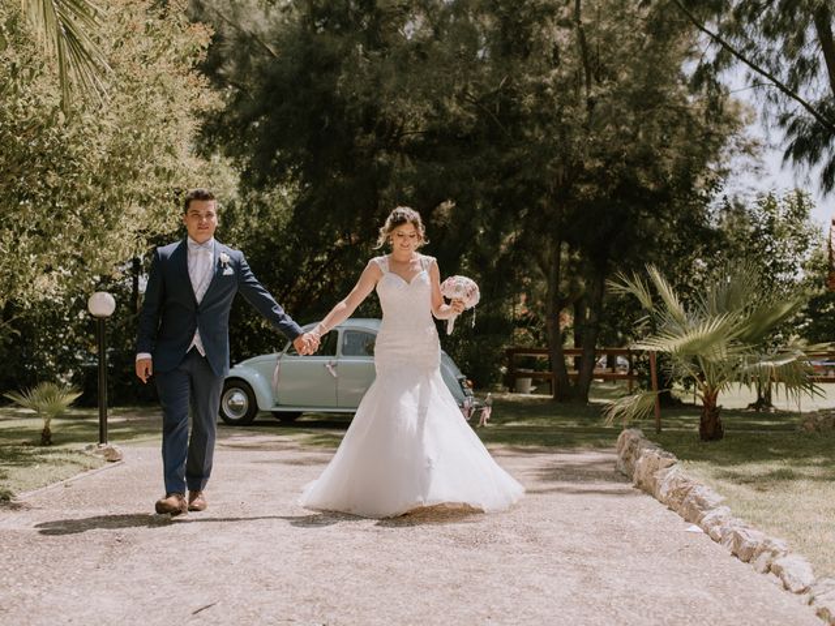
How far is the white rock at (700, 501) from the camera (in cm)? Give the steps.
Opposite edges: (712, 490), (688, 522)
Real span ≈ 25.6 cm
Span in pixels = sqrt((712 - 688)^2 + (522 - 490)^2) = 40 px
Focal length ≈ 1070 px
Depth = focal length * real span / span in pixels = 1070 * 25.6 / 40 = 684.8 cm
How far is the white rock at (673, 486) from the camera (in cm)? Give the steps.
Opposite edges: (654, 473), (691, 500)
Real span ≈ 31.5 cm
Span in pixels = sqrt((691 - 654)^2 + (500 - 473)^2) = 46 px
Depth = focal length * real span / span in pixels = 1070 * 31.5 / 46 = 732.7 cm
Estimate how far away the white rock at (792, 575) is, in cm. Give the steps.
Opposite edges: (779, 556), (809, 589)
Real span ≈ 20.4 cm
Span in pixels = sqrt((809 - 779)^2 + (589 - 556)^2) = 45 px
Depth = focal length * real span / span in pixels = 1070 * 20.4 / 45 = 485.1 cm
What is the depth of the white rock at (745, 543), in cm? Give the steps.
Opposite edges: (729, 532), (760, 553)
Real span ≈ 19.3 cm
Span in pixels = sqrt((760 - 729)^2 + (553 - 532)^2) = 37 px
Depth = focal length * real span / span in pixels = 1070 * 19.3 / 37 = 558.1 cm
